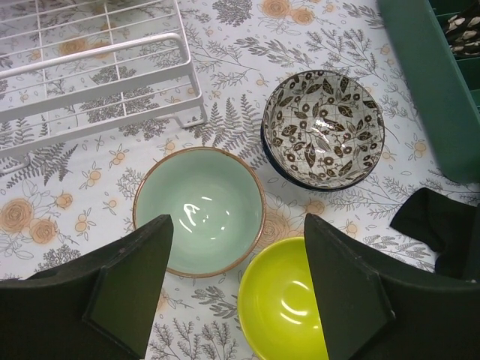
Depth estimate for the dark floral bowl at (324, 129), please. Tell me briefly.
I'd estimate 32.3 centimeters.
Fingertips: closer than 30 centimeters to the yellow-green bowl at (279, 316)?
Yes.
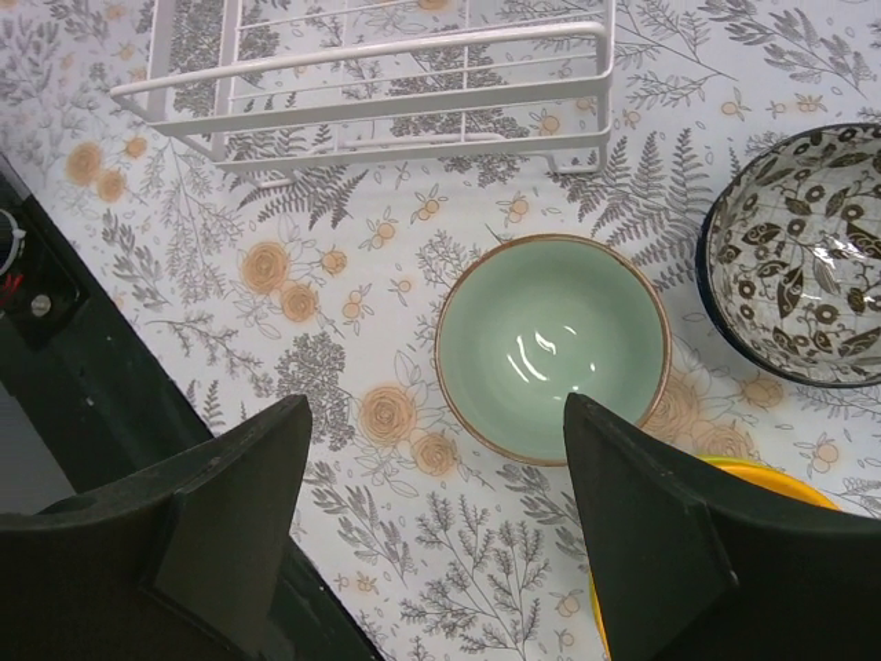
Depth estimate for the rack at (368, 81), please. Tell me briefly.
I'd estimate 39.5 centimeters.
